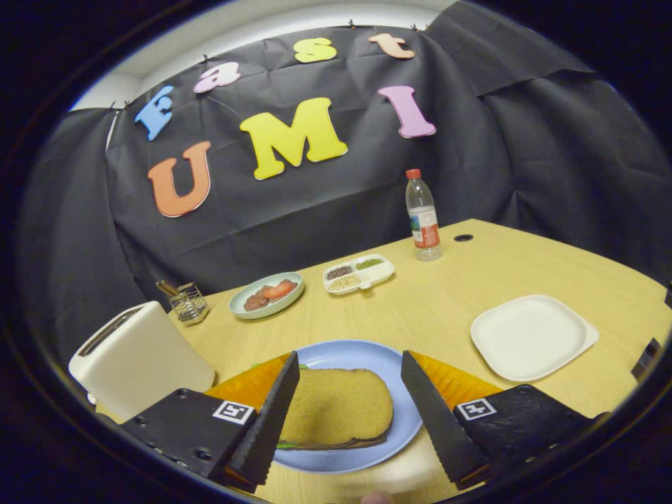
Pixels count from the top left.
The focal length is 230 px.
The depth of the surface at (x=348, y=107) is 708mm.
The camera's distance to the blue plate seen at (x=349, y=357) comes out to 257mm.
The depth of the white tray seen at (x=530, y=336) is 175mm.
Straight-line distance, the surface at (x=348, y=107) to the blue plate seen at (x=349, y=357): 924mm.
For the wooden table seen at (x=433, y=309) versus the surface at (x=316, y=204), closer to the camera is the wooden table seen at (x=433, y=309).
